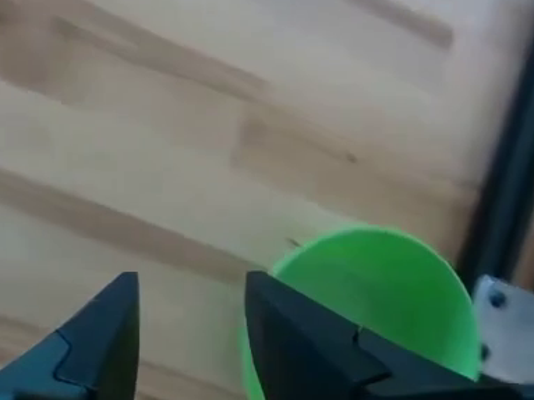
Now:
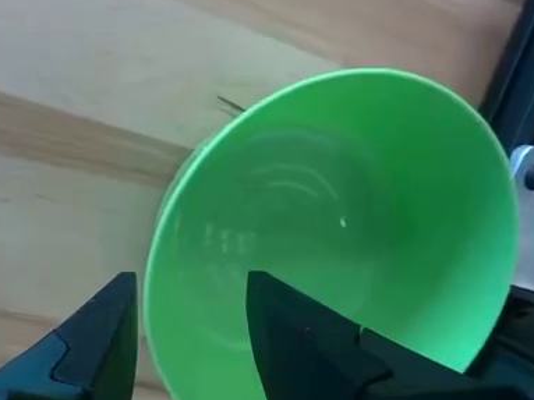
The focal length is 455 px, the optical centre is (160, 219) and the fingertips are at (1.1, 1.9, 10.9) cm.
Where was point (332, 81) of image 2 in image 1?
[357, 232]
